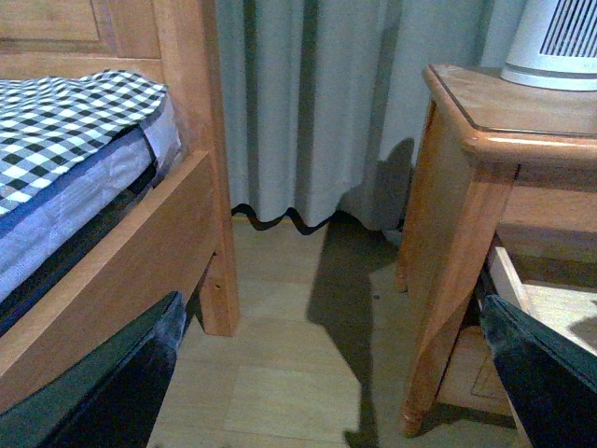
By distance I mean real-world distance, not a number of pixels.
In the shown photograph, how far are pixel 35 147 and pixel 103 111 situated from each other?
0.334 feet

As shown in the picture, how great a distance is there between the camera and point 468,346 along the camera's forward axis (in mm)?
466

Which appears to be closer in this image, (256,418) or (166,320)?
(166,320)

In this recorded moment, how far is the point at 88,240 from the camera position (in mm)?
333

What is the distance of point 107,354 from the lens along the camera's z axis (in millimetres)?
74

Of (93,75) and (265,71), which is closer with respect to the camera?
(93,75)

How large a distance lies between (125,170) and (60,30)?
0.245 m

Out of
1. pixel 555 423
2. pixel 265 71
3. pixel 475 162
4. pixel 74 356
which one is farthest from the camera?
pixel 265 71

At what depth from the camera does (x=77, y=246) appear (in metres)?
0.321

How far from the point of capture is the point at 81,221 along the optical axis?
1.018 ft

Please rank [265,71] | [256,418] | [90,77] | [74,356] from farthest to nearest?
[265,71]
[256,418]
[90,77]
[74,356]

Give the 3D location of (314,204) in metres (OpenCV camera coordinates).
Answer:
(0.045, -0.066, 1.005)

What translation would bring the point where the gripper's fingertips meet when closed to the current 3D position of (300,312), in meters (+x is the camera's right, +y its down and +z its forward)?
(-0.003, 0.159, 0.712)

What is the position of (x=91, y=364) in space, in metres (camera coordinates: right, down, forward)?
(-0.040, 0.026, 0.071)

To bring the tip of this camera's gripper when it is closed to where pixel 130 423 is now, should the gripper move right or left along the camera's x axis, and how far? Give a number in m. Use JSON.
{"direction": "left", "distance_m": 0.044}

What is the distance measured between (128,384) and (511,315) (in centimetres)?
8.8

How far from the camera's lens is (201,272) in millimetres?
528

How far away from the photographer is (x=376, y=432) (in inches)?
23.10

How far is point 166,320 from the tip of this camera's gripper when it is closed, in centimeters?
4.2

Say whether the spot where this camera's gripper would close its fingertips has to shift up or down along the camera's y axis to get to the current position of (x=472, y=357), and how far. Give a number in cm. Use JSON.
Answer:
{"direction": "down", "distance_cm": 14.2}

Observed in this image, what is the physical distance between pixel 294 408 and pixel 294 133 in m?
0.626

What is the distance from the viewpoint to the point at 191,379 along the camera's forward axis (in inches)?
26.20

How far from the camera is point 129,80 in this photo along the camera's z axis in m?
0.438

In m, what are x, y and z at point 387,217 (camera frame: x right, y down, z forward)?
(0.238, -0.033, 0.993)

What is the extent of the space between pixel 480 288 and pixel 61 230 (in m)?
0.408

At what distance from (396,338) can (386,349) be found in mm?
38
